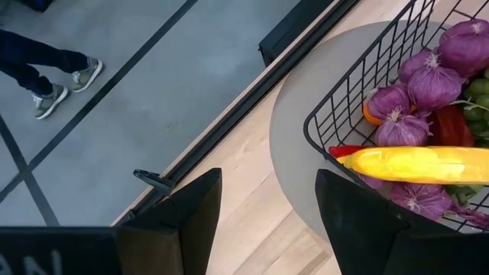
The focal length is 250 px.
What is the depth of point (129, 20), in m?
1.68
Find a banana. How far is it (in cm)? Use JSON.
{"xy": [416, 163], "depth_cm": 22.6}
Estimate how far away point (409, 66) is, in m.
0.31
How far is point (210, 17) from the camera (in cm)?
151.1
